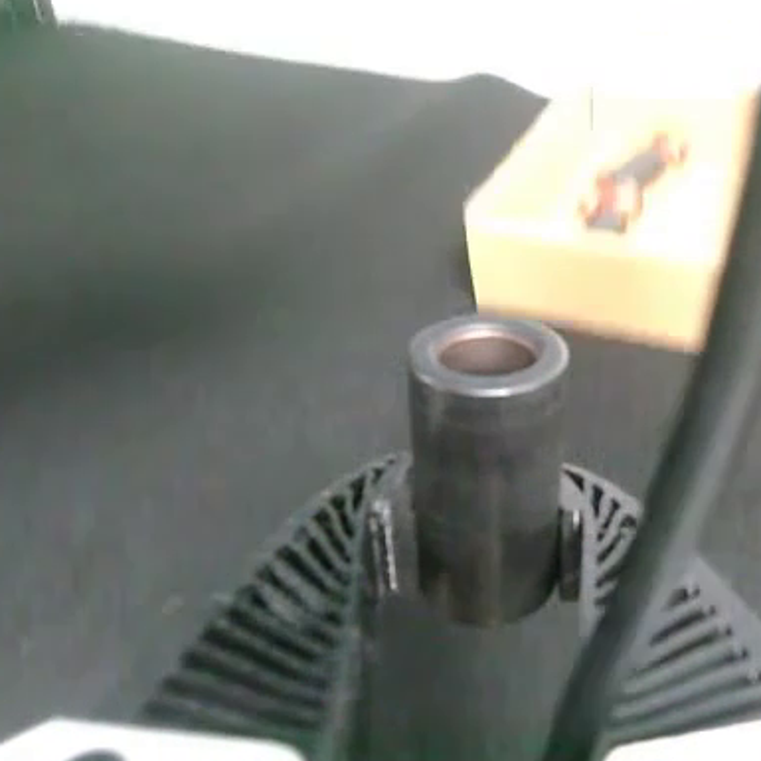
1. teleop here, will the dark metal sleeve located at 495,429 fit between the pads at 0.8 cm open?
No.
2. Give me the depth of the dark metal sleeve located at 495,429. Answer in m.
Around 0.11 m.
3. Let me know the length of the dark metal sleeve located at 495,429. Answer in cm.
Around 4 cm.
